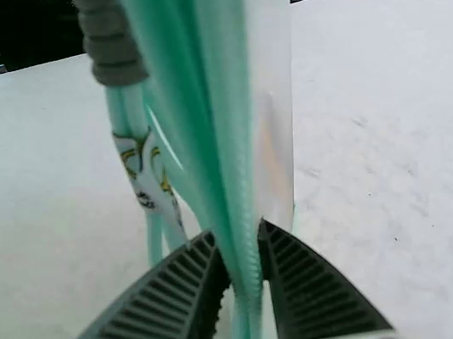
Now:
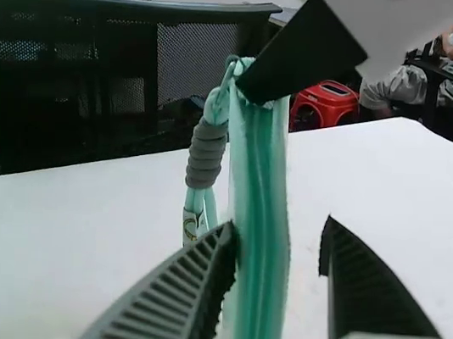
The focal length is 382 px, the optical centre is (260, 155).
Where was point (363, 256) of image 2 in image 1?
on the gripper
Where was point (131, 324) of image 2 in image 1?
on the gripper
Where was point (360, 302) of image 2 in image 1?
on the gripper
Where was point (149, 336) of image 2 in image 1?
on the gripper
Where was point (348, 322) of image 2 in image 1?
on the gripper
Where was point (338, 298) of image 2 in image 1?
on the gripper
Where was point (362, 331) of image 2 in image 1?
on the gripper
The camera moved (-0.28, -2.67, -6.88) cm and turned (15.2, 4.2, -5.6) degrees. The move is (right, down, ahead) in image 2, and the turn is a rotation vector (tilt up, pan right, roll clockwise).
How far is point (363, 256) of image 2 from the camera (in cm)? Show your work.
Same point in image 1: it moves with the camera, so can't triangulate
Estimated depth ≈ 10.6 cm
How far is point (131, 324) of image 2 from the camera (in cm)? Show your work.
Same point in image 1: it moves with the camera, so can't triangulate
Estimated depth ≈ 8.5 cm
